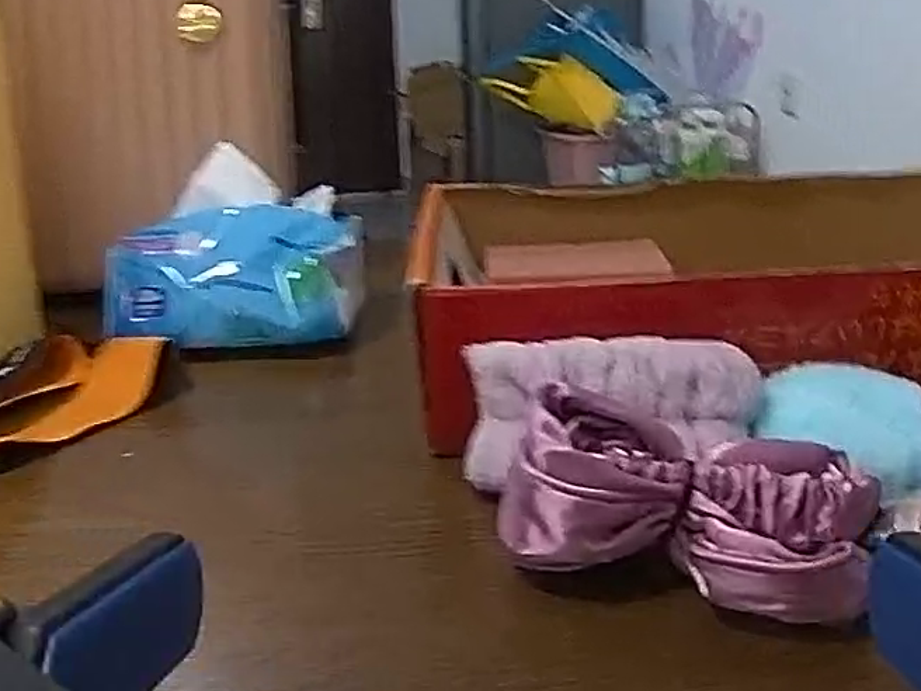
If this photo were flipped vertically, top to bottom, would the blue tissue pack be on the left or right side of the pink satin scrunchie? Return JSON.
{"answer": "left"}
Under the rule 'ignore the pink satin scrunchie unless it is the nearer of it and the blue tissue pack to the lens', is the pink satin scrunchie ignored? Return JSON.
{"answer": "no"}
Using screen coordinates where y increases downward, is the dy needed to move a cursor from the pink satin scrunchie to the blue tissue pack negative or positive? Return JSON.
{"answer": "negative"}
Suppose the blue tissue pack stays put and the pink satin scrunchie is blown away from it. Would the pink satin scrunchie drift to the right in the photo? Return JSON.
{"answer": "yes"}
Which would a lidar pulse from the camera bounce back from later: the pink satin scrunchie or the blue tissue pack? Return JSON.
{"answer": "the blue tissue pack"}
